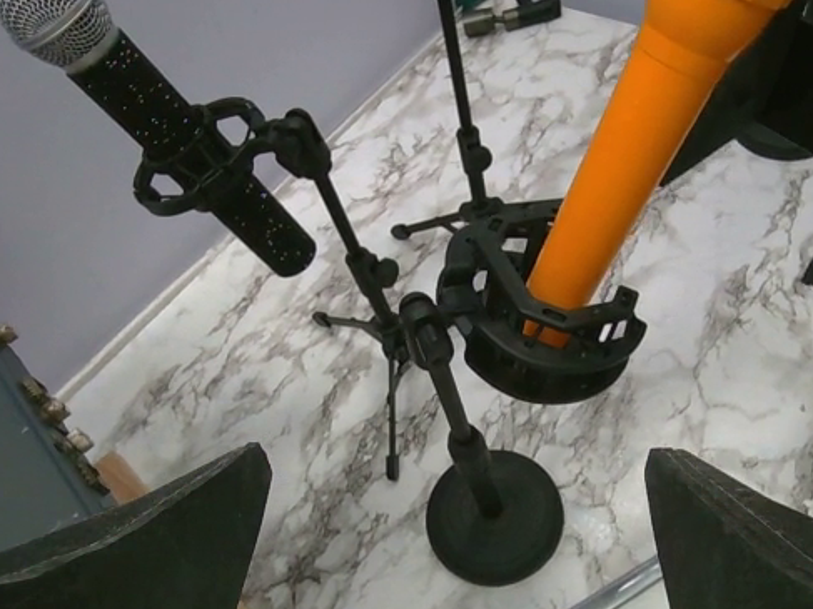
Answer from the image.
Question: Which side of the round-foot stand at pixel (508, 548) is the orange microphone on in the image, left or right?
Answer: right

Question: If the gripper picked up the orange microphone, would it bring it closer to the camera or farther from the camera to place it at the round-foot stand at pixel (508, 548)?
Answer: farther

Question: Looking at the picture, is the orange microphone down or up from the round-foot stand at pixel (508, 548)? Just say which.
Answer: up

